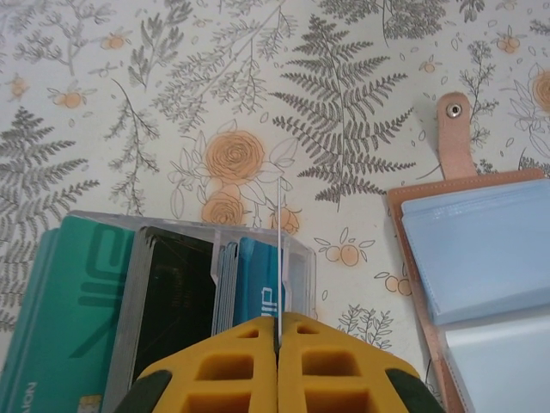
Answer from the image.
Is the point at (178, 216) more remote from the camera than the point at (174, 351)? (yes/no)
Answer:
yes
Is the point at (270, 24) more remote from the camera than the point at (296, 191)? (yes/no)
Answer:
yes
The point at (54, 167): less than 30 cm from camera? (yes/no)
Answer:
yes
Q: distance between the point at (174, 351) and the point at (178, 216), in centimeters?
Answer:
9.3 cm
